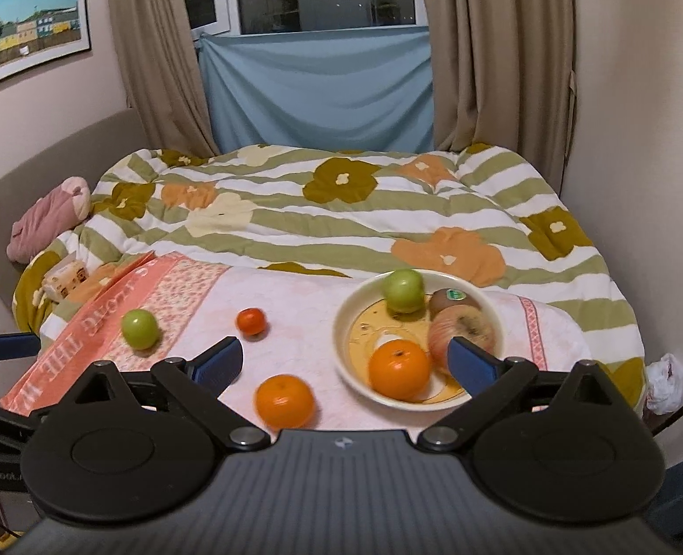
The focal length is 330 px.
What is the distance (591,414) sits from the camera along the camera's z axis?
2.11 inches

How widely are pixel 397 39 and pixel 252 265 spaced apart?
116.9 centimetres

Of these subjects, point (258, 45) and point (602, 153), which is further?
point (258, 45)

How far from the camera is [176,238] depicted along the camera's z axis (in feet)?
3.133

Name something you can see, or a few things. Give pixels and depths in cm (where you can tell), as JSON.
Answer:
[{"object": "green sticker", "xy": [456, 294], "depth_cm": 36.9}, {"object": "green apple", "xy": [404, 291], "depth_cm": 37.8}, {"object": "blotched reddish apple", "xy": [463, 333]}]

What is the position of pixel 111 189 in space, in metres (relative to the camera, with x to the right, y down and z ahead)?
(-0.951, -0.352, 1.084)

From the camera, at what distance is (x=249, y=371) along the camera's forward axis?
359 millimetres

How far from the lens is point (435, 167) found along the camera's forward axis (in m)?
1.143

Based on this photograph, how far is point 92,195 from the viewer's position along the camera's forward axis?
1.065m

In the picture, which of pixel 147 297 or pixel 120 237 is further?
pixel 120 237

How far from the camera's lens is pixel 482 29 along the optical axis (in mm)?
852

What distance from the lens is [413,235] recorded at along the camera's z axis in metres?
0.849

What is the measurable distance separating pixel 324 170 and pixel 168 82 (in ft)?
3.226

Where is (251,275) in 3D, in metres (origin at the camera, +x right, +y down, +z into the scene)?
(-0.138, -0.002, 0.494)

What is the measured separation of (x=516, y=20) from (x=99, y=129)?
184.5cm

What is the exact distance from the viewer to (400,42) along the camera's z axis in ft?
3.837

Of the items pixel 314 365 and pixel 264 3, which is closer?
pixel 314 365

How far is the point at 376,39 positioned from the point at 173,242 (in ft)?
3.929
